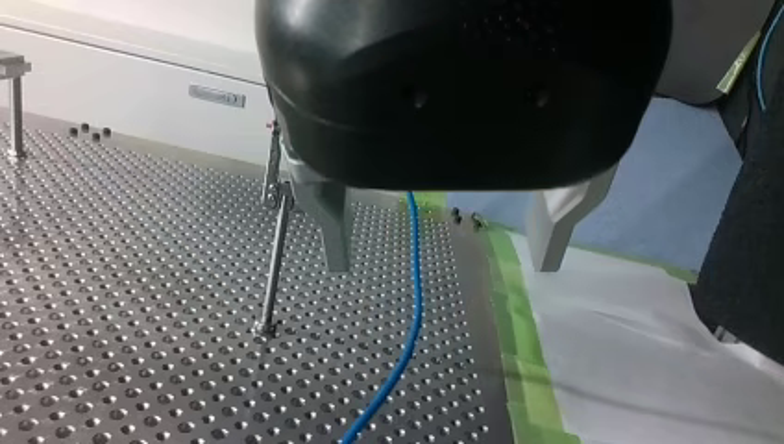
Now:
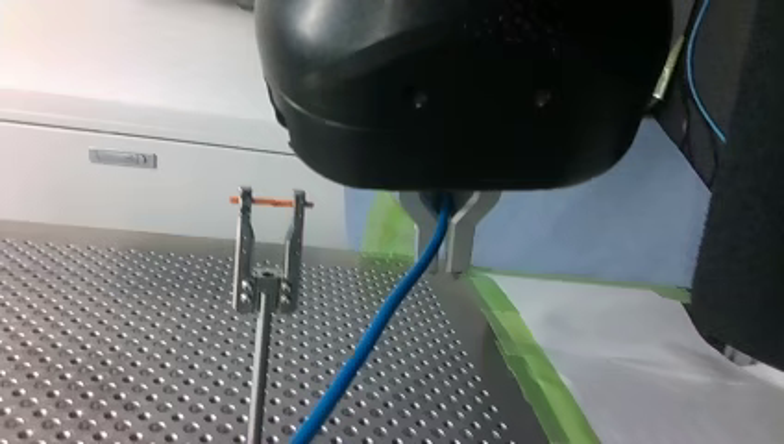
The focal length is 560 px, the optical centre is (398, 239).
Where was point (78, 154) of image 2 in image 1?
[180, 88]
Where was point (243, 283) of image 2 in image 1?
[268, 183]
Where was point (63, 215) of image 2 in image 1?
[163, 139]
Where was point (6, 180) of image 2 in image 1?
[120, 103]
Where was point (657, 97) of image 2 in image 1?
[723, 91]
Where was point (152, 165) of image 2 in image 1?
[240, 104]
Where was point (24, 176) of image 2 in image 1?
[135, 102]
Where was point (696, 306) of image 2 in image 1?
[699, 287]
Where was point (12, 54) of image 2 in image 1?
out of view
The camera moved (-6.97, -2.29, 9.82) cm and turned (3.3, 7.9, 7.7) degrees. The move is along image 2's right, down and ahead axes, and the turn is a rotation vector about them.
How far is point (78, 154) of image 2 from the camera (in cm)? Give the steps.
In image 1: (180, 88)
Lens distortion: small
With the camera's turn undone = (180, 88) rotated by (-3.3, -7.9, -7.7) degrees = (71, 150)
Disparity in x = 71 - 78 = -7 px, too small to triangulate
Depth ≈ 104.3 cm
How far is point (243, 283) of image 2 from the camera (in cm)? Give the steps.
In image 1: (268, 183)
Lens distortion: small
With the camera's turn undone = (268, 183) rotated by (-3.3, -7.9, -7.7) degrees = (180, 238)
Disparity in x = 180 - 243 = -63 px
Pixels from centre = 180 - 398 = -218 px
Depth = (focal length × move right - pixels from centre × move ahead) / disparity = (560 × (-6.97) - (-218) × 9.82) / (-63) = (-3903.2 - (-2140.76)) / (-63) = -1762.44 / (-63) = 28.0 cm
